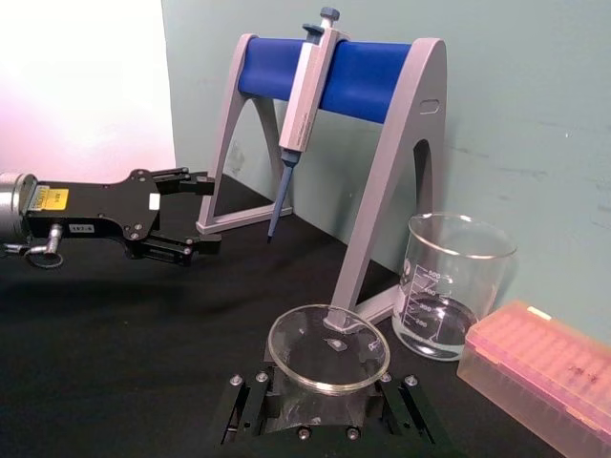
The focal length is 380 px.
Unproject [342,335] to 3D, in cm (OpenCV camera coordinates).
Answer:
(1.7, 4.6, 16.3)

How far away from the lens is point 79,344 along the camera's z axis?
1.113ft

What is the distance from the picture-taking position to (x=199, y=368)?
1.066 feet

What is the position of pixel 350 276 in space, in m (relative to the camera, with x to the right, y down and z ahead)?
(0.044, 0.044, 0.350)

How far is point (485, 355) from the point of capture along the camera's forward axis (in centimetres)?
30.8

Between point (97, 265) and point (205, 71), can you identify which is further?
point (205, 71)

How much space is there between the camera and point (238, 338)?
36.3 centimetres

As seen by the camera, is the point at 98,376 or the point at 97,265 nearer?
the point at 98,376

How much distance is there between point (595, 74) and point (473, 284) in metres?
0.188

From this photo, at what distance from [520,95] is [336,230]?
30.4 centimetres

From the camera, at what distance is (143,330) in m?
0.362

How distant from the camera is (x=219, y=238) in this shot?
0.323 metres

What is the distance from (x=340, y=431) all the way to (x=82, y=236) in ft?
0.938

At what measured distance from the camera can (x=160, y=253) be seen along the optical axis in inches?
12.18

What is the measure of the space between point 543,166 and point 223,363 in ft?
1.094

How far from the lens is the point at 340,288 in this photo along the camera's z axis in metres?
0.359

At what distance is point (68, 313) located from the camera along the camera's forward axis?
377 millimetres

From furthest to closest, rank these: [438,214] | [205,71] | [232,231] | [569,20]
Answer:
[205,71]
[232,231]
[438,214]
[569,20]

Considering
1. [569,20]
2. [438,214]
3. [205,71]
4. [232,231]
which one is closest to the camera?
[569,20]

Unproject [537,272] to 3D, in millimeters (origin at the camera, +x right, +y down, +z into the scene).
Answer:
(223, 41, 356)

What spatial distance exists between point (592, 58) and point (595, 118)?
46 mm

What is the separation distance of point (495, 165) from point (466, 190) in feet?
0.132

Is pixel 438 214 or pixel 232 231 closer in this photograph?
pixel 438 214
